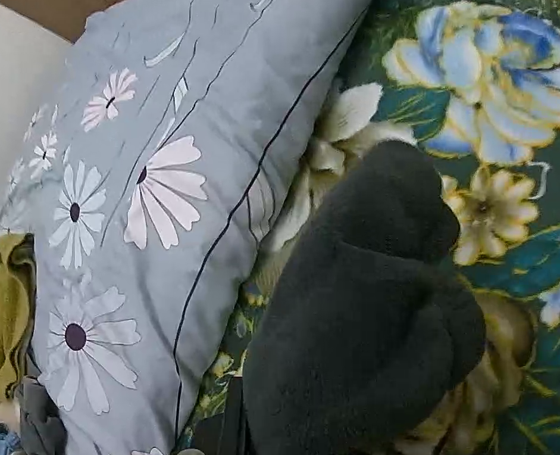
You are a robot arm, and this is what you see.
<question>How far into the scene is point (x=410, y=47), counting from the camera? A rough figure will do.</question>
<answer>~30 centimeters</answer>
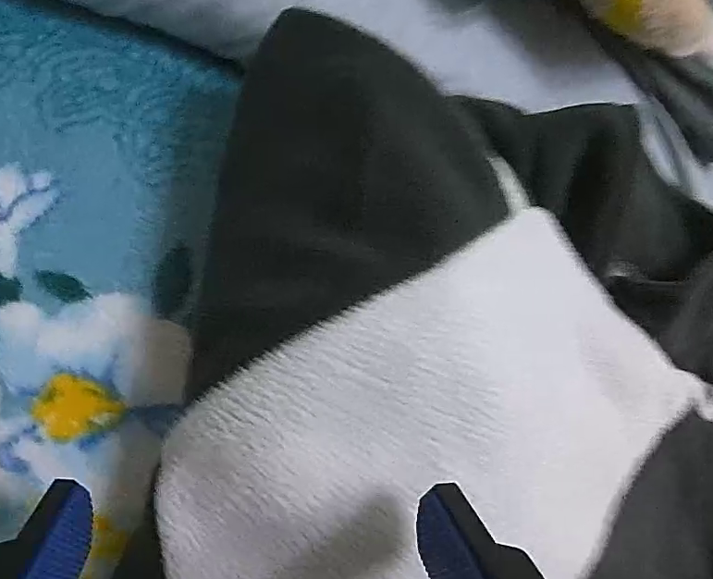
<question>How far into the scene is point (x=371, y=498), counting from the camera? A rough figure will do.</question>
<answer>~13 centimeters</answer>
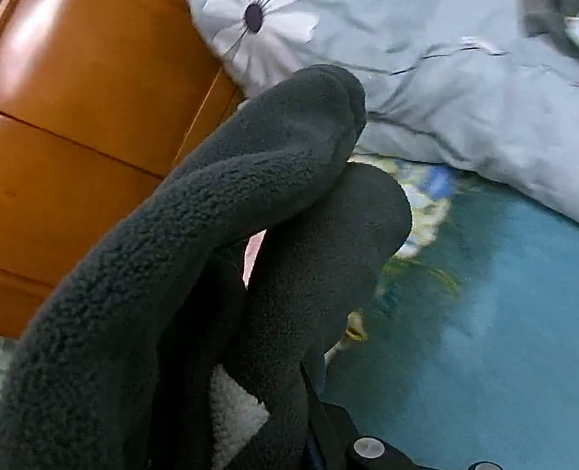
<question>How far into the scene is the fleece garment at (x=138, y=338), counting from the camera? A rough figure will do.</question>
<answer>~6 centimeters</answer>
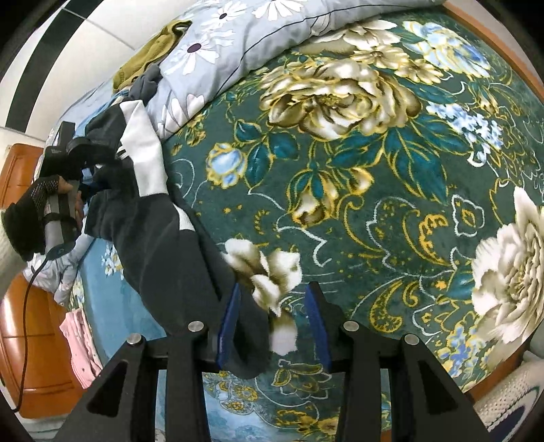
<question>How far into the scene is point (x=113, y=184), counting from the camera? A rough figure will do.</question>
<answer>~28 centimeters</answer>
